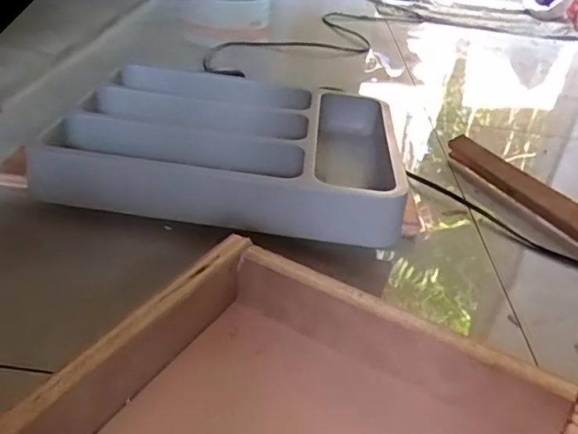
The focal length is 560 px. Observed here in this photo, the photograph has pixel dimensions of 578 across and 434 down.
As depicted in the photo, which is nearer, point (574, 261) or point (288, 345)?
point (288, 345)

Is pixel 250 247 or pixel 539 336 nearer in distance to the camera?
pixel 250 247

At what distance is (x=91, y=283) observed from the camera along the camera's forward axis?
0.582m

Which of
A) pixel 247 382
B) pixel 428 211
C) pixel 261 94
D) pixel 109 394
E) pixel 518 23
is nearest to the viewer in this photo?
pixel 109 394

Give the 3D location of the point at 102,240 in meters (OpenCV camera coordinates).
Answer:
(-0.184, 0.023, 0.550)

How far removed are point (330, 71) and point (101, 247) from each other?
32.38 inches

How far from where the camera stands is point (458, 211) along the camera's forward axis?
63.4 centimetres

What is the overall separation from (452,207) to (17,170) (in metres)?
0.474

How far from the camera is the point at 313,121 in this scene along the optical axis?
0.643m

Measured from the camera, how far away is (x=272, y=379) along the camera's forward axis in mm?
377

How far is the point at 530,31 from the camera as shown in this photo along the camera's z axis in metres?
1.587

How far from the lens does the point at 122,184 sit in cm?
51.1

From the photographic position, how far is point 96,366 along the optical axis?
306 mm

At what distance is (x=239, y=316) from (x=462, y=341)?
0.162 m

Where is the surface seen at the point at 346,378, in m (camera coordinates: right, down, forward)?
(0.040, 0.112, 0.387)

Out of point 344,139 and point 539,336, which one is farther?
point 344,139

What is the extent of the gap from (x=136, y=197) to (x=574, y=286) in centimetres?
41.8

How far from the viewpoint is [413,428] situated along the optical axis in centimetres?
35.2

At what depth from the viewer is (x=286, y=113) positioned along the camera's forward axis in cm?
65.9

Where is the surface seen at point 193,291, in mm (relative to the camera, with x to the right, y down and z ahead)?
(-65, 51, 376)

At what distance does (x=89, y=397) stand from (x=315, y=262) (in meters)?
0.264

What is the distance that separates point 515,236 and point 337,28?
96.0 cm

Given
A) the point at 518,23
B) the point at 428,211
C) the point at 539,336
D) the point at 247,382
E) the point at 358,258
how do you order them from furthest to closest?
the point at 518,23, the point at 428,211, the point at 358,258, the point at 539,336, the point at 247,382
